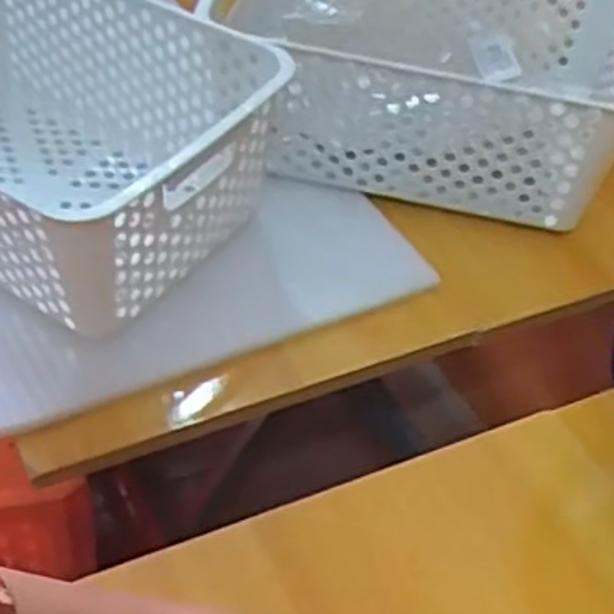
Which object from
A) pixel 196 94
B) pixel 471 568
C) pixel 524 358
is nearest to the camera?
pixel 471 568

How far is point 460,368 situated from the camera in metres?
1.170

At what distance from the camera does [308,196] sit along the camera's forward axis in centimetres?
69.2

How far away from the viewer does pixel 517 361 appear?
1146 mm

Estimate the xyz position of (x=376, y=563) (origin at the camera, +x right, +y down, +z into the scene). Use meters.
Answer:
(0.038, 0.141, 0.516)

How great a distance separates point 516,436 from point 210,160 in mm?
237

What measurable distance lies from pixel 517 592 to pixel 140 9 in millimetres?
425

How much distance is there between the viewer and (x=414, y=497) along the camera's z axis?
1.751ft

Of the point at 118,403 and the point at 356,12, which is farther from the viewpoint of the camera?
the point at 356,12

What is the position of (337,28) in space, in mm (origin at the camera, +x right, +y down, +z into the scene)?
(23, -217, 762)

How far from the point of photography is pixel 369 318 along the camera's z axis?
2.015 feet

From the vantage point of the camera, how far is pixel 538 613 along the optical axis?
20.17 inches

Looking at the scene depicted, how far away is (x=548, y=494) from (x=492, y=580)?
5.9 centimetres

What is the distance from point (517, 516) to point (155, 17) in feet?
1.247

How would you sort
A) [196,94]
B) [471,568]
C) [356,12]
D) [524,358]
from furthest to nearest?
1. [524,358]
2. [356,12]
3. [196,94]
4. [471,568]

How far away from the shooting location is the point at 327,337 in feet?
1.976

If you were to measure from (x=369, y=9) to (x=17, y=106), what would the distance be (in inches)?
11.19

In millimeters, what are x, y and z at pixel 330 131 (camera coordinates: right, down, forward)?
(16, -120, 667)

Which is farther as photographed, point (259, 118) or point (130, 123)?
point (130, 123)

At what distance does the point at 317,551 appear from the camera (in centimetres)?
51.1

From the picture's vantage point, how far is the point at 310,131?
26.32 inches

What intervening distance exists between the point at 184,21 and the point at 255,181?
0.357ft

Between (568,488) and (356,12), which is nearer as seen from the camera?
(568,488)
